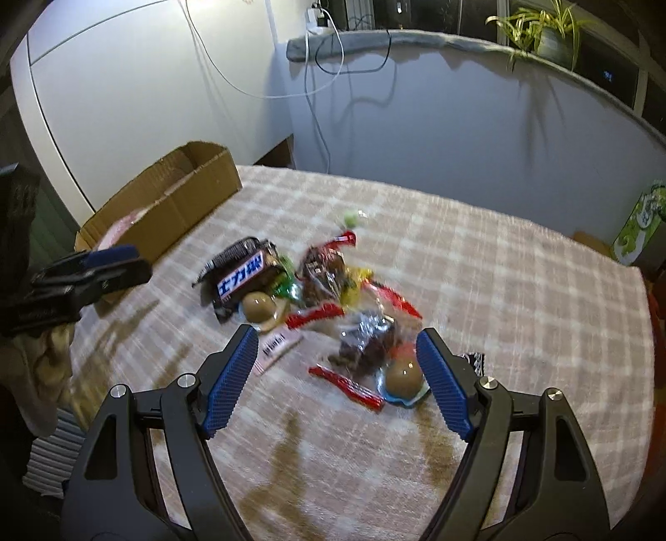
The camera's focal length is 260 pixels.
Work out how far the spot at (214, 187) is from the camera's viewpoint. Give it in mm.
Answer: 296
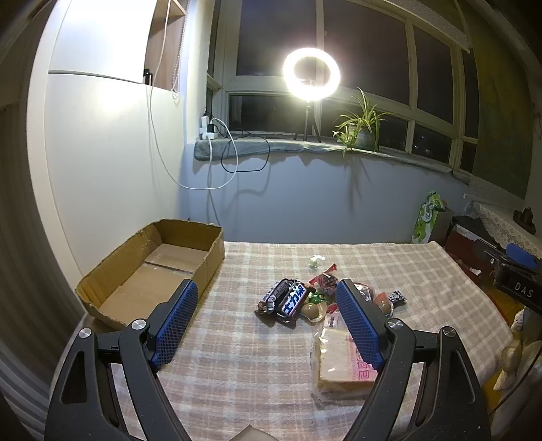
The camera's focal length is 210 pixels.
Work out how far the spot at (244, 104) is from the camera's viewpoint. Give it in mm.
Answer: 1354
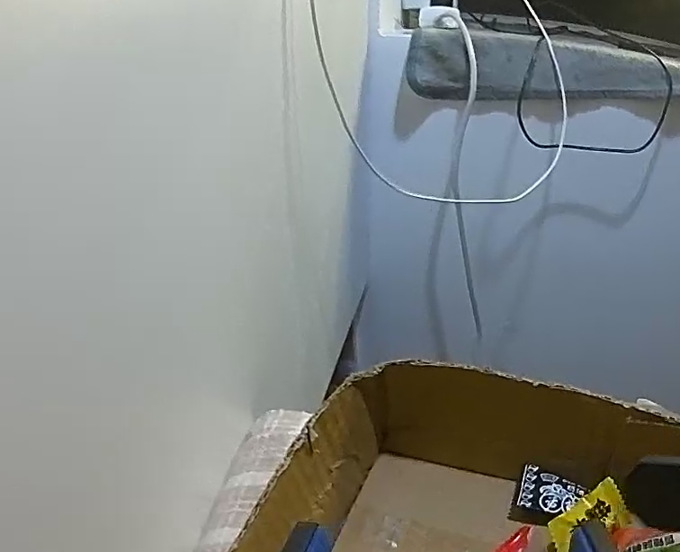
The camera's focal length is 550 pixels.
Work out how far the spot at (442, 328) is from the camera's viewpoint. Give it in mm.
Answer: 747
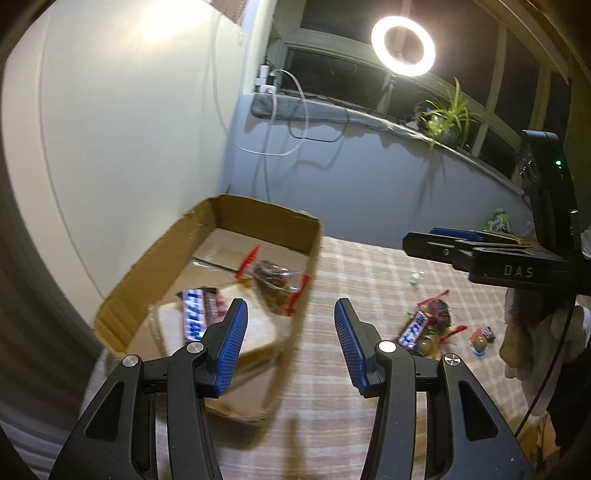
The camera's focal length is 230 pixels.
Work out how far the spot at (103, 212) is from the camera's viewpoint. Give it in mm.
Answer: 176
